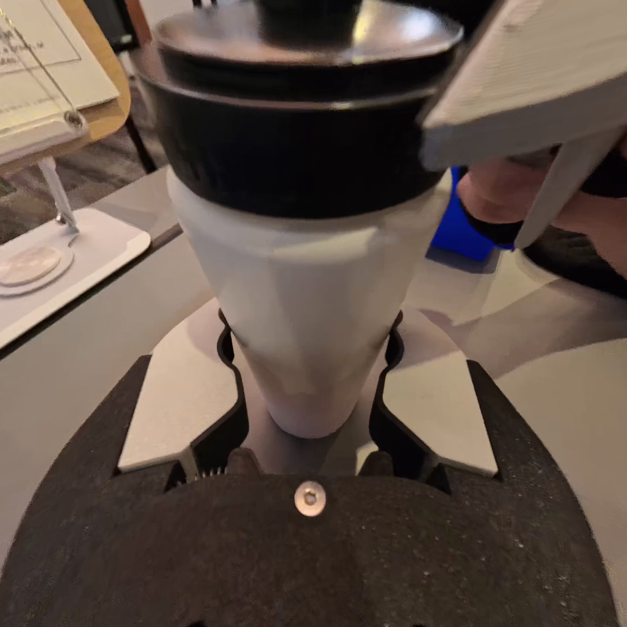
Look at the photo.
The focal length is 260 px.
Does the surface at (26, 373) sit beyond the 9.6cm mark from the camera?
yes
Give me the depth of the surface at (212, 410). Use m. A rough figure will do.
0.07m
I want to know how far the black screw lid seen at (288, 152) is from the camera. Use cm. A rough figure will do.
4cm
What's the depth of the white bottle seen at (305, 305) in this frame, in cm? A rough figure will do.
6cm
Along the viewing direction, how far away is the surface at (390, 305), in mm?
77mm
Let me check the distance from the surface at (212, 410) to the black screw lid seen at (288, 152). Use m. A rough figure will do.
0.06m
